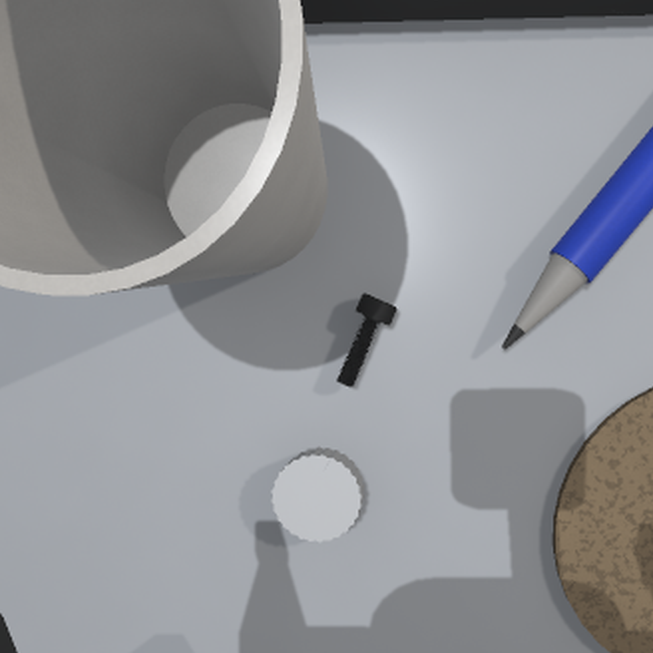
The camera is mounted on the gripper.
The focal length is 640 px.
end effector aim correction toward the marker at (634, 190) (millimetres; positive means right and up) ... 66, 44
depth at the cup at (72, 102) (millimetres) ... 145
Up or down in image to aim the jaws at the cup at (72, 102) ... up
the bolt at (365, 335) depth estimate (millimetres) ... 191
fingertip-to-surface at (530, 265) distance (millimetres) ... 134
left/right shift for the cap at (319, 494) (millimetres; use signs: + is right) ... -23
